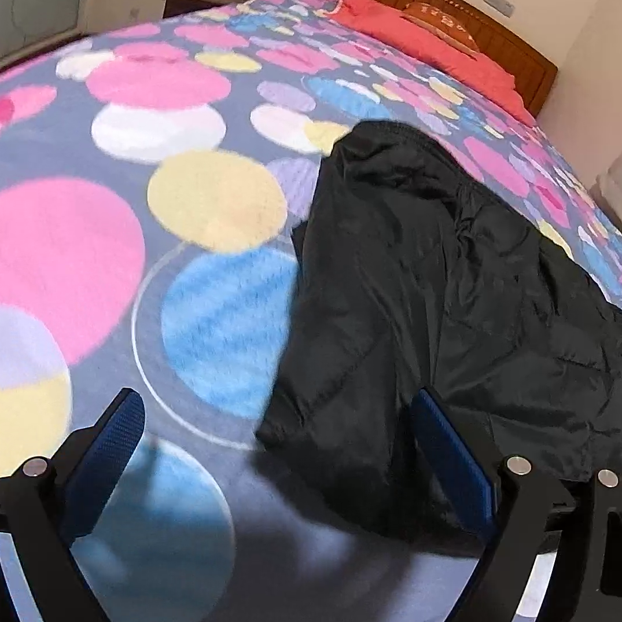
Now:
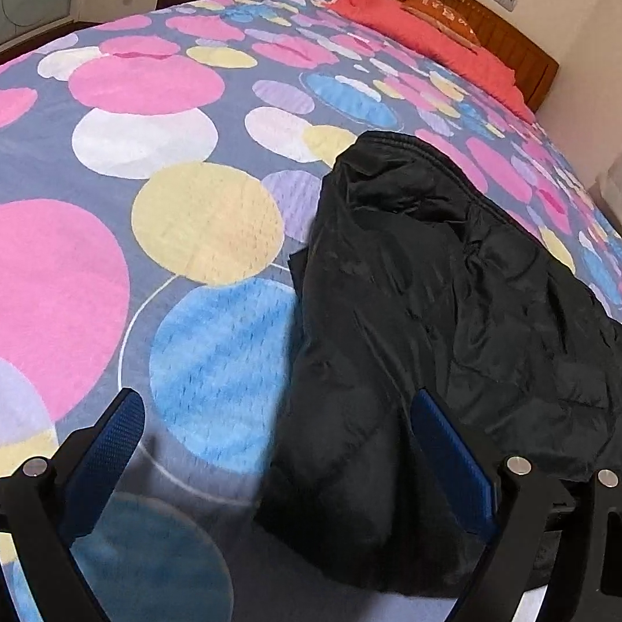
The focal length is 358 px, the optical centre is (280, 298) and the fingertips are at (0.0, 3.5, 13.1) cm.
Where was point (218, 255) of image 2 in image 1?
[225, 227]
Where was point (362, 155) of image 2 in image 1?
[357, 139]
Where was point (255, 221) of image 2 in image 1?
[259, 200]
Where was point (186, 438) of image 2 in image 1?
[193, 383]
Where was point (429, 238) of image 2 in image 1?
[420, 209]
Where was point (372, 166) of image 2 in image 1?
[367, 148]
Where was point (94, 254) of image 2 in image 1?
[112, 224]
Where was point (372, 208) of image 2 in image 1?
[367, 184]
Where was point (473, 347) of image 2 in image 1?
[464, 304]
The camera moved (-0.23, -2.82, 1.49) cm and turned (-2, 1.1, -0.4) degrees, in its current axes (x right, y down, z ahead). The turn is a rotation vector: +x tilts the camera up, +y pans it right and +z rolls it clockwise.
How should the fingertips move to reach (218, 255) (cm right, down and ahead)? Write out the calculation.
Match in image 1: (225, 227)
Lens distortion: small
With the camera's turn undone = (225, 227) rotated by (2, -1.1, 0.4) degrees = (218, 213)
Parallax in y = 213 − 255 = -42 px
Pixels from centre = 213 − 298 = -85 px
Depth = (focal length × move down − pixels from centre × move ahead) / parallax = (358 × (-2.82) − (-85) × 1.49) / (-42) = (-1009.56 − (-126.65)) / (-42) = -882.91 / (-42) = 21.0 cm
Right of the camera = (x − centre x) × depth / focal length = (218 − 280) × 21.0 / 358 = -3.6 cm
Down from the camera = (y − centre y) × depth / focal length = (255 − 298) × 21.0 / 358 = -2.5 cm
Offset = (right, down, depth) − fingertips = (-3.6, -2.5, 21.0) − (0.0, 3.5, 13.1) = (-3.6, -6.0, 7.9) cm
Between the fingers? no
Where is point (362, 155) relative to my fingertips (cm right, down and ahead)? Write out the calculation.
Match in image 1: (357, 139)
Lens distortion: too large to triangulate
Estimated depth ≈ 22.9 cm
Right of the camera ≈ 5.6 cm
Down from the camera ≈ -9.9 cm
Offset = (right, down, depth) − fingertips = (5.6, -9.9, 22.9) − (0.0, 3.5, 13.1) = (5.6, -13.4, 9.8) cm
Between the fingers? no
